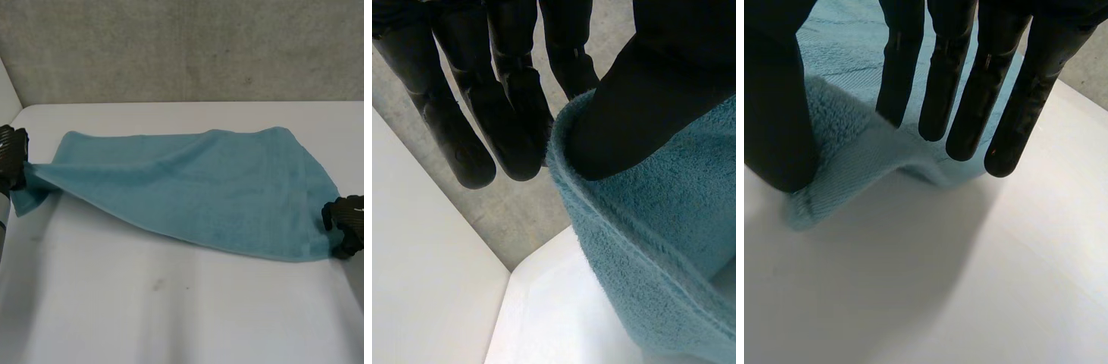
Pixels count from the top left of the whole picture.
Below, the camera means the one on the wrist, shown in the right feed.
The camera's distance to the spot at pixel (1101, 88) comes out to 58.5 cm.
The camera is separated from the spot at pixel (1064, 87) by 55.9 cm.
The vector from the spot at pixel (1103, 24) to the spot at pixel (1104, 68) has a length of 7.5 cm.
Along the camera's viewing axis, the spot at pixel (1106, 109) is 59.5 cm out.
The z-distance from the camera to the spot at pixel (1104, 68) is 57.0 cm.
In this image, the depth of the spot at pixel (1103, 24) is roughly 54.5 cm.
